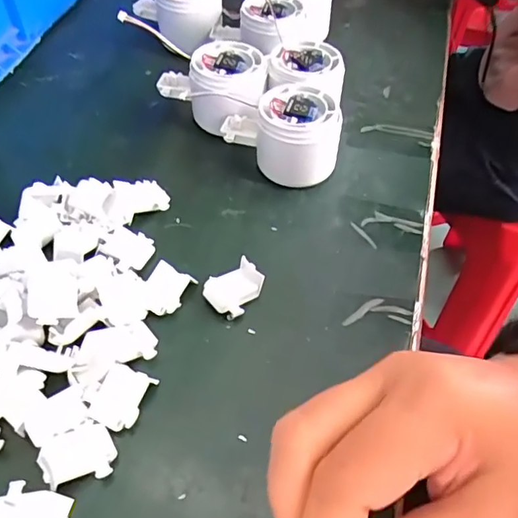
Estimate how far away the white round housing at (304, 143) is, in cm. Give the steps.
Endpoints: (298, 84), (298, 189)
Actual span ≈ 7.5 cm
Apparent span = 189 - 84 = 105 px
Focal length ≈ 530 px
Distance = focal length · actual span / apparent span = 530 · 7.5 / 105 = 37.9 cm
